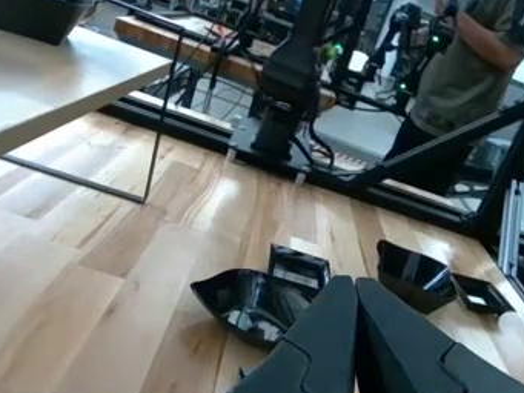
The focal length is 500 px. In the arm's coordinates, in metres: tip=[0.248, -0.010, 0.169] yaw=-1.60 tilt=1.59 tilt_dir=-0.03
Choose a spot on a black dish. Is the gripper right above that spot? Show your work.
Black dish: at (37, 6)
Going straight down, the gripper lands: below the image
Gap right in the image ~ -0.215 m
Gap up in the image ~ 0.268 m
Image right, in the arm's axes = (cos(yaw), sin(yaw)) = (cos(-1.60), sin(-1.60)) = (-0.029, -1.000)
Image up, in the arm's axes = (-sin(yaw), cos(yaw)) = (1.000, -0.029)
Move = gap right * image right + gap up * image up = -0.215 * (-0.029, -1.000) + 0.268 * (1.000, -0.029) = (0.274, 0.207) m
Target = tip + move = (0.248, -0.010) + (0.274, 0.207) = (0.522, 0.197) m
Length of the move = sqrt(0.274**2 + 0.207**2) = 0.343 m
Lined up (within 0.02 m)? 0.343 >= 0.02, so no
